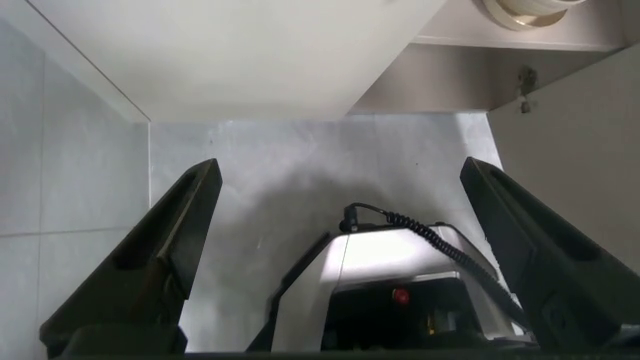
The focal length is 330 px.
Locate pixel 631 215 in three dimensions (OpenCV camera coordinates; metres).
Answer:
(0.556, 0.052, 0.571)

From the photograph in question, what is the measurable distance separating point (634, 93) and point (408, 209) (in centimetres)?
49.2

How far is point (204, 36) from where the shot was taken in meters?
0.37

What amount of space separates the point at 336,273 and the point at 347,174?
32.9 centimetres

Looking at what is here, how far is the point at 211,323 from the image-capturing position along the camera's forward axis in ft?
2.47

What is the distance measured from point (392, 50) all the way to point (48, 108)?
0.43 m

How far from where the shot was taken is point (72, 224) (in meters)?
0.44

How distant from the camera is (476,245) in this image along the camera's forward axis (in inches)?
35.48

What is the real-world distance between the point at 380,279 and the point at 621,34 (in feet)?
1.89

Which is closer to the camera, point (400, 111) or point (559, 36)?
point (559, 36)

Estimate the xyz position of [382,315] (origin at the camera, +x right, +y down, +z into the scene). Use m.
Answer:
(0.119, 0.238, 0.600)

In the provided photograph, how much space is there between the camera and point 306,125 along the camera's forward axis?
0.84 m

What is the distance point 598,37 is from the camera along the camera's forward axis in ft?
1.72

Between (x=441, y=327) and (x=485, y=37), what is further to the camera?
(x=441, y=327)

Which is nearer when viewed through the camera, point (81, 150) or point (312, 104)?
point (81, 150)

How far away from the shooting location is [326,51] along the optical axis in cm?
42.8

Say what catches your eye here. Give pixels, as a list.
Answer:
- bowl (525,8)

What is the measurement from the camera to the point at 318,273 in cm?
57.7
